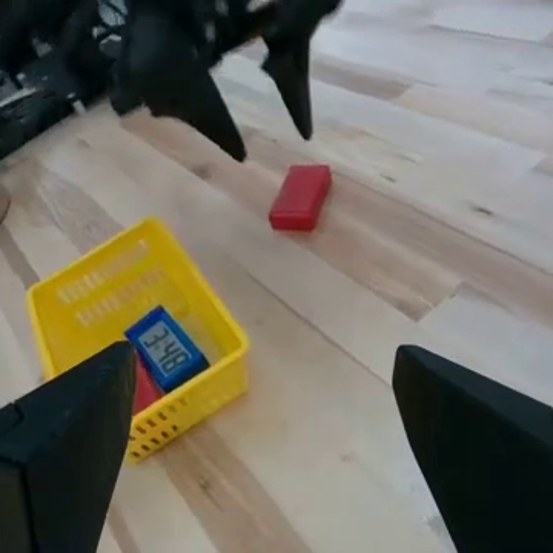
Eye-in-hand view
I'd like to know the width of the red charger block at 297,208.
3.5 cm
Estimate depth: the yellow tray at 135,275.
38.8 cm
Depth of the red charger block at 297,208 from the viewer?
39.3 cm
